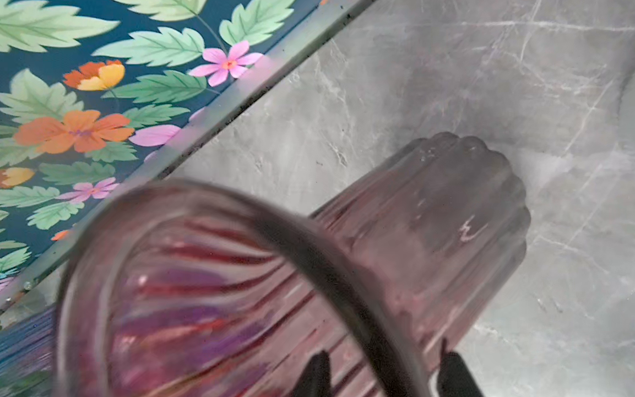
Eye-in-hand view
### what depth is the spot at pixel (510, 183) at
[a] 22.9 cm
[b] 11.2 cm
[a]

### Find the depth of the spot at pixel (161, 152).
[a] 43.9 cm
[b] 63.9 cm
[a]

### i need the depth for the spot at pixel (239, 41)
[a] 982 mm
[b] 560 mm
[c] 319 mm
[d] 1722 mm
[c]

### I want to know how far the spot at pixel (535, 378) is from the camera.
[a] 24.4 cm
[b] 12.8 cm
[a]

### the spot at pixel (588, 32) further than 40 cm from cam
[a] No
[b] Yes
[a]

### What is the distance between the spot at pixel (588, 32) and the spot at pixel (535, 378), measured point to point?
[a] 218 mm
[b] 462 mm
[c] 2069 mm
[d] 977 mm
[a]

